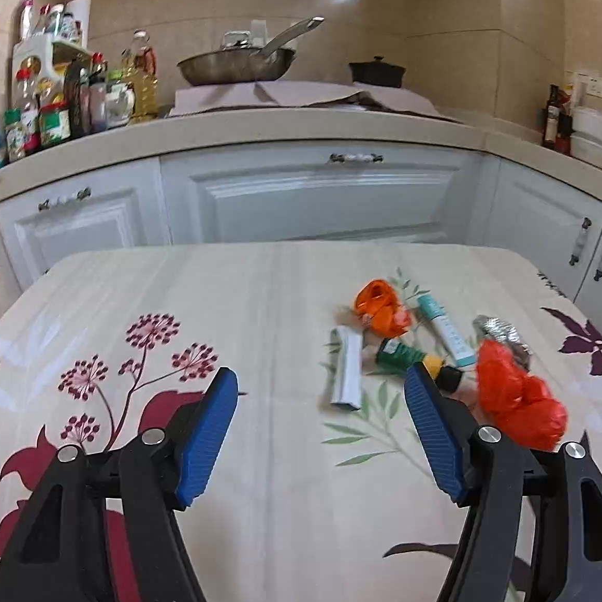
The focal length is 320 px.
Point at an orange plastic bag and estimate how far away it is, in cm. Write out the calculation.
Pixel: (377, 306)
Edge pixels: (362, 323), (398, 299)
Size in pixels = sqrt((398 - 362)^2 + (323 - 299)^2) = 43 px
Real size ≈ 3.9 cm
Distance = focal length * real size / size in pixels = 320 * 3.9 / 43 = 29.0 cm
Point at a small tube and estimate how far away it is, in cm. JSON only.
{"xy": [458, 348], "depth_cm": 26.4}
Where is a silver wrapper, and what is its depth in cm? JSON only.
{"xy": [495, 329], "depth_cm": 27.4}
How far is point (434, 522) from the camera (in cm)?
14.2
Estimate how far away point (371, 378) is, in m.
0.240
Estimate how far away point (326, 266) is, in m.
0.384
